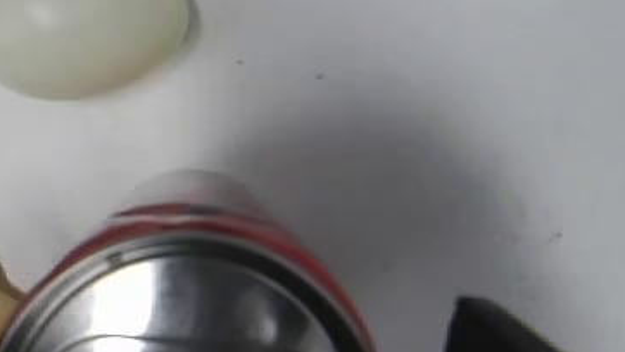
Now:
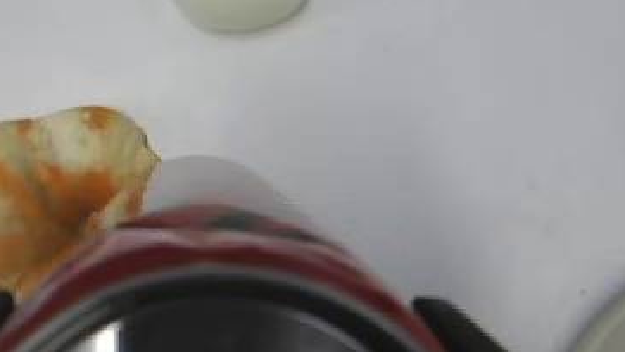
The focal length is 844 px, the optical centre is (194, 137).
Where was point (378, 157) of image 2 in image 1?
[337, 232]
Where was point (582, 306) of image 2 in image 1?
out of view
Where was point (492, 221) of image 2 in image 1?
[511, 293]
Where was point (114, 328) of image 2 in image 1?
moved
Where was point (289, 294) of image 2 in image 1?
on the gripper
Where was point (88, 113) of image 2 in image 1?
out of view
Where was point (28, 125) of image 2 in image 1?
out of view
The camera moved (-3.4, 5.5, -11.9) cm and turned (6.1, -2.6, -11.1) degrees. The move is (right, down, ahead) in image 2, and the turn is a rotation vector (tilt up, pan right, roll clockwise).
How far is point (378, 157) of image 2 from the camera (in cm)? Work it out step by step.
Same point in image 1: (337, 232)
Lens distortion: small
With the camera's turn undone = (337, 232) rotated by (-6.1, 2.6, 11.1) degrees = (349, 356)
Shift in y = 356 - 157 = 199 px
Pixels from centre = 356 - 137 = 219 px
Depth = (focal length · move down - pixels from centre · move ahead) / shift = (844 · 5.5 - 219 · (-11.9)) / 199 = (4642 - (-2606.1)) / 199 = 7248.1 / 199 = 36.4 cm
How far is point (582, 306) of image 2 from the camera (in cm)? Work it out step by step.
Same point in image 1: out of view, so can't triangulate
Estimated depth ≈ 35.4 cm
